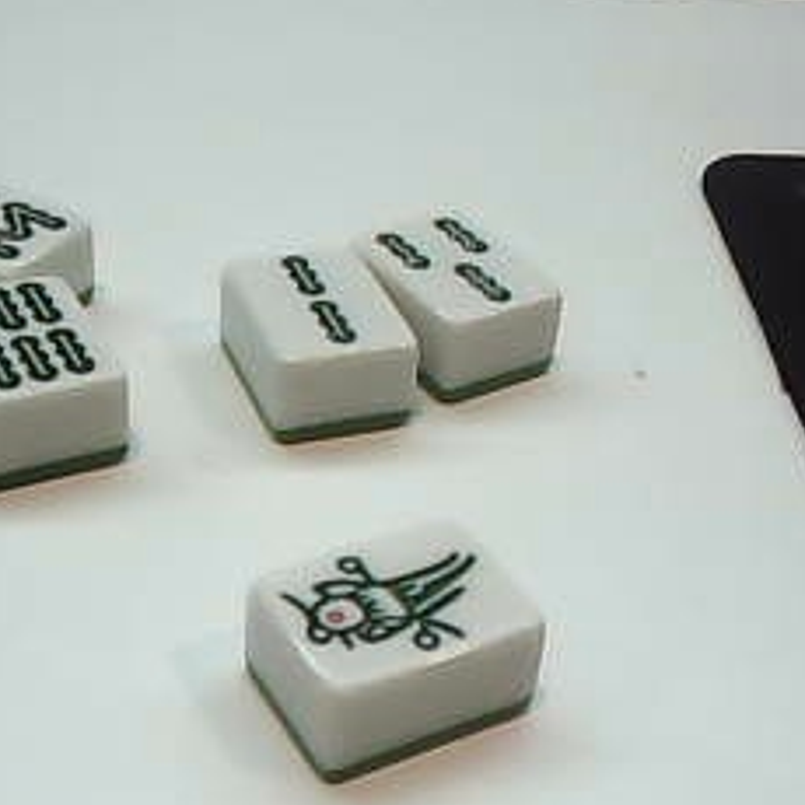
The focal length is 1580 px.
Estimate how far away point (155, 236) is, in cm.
40.9
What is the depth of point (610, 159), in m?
0.46
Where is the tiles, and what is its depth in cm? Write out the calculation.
Position in the image: (393, 645)
Opposite edges: (261, 696), (526, 596)
Apparent size = sqrt((526 - 261)^2 + (696 - 596)^2) = 283 px
Actual size ≈ 4.9 cm
Depth = focal length * actual size / apparent size = 1580 * 4.9 / 283 = 27.4 cm
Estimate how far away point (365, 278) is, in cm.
35.9
